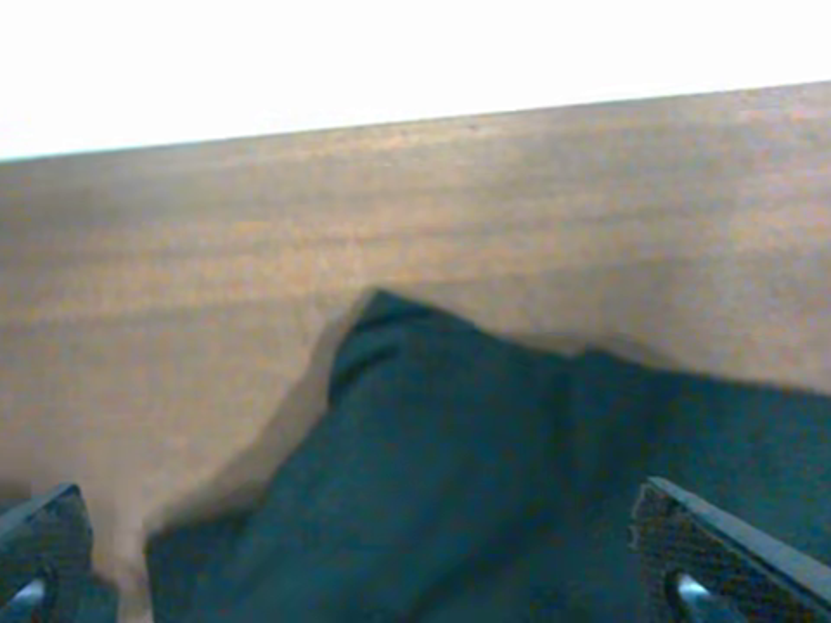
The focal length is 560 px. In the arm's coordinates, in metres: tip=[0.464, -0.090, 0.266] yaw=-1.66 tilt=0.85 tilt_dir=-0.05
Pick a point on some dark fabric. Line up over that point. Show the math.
Dark fabric: at (442, 513)
Spot straight below the gripper: (380, 534)
Gap right in the picture ≈ 0.037 m
Gap up in the picture ≈ 0.012 m
Picture right, in the arm's axes = (cos(yaw), sin(yaw)) = (cos(-1.66), sin(-1.66)) = (-0.089, -0.996)
Picture up, in the arm's axes = (-sin(yaw), cos(yaw)) = (0.996, -0.089)
Move = gap right × picture right + gap up × picture up = 0.037 × (-0.089, -0.996) + 0.012 × (0.996, -0.089) = (0.009, -0.038) m
Target = tip + move = (0.464, -0.090) + (0.009, -0.038) = (0.473, -0.128) m
Distance to move = √(0.009² + (-0.038)²) = 0.039 m
Lined up before moving (within 0.02 m)? 0.039 ≥ 0.02, so no
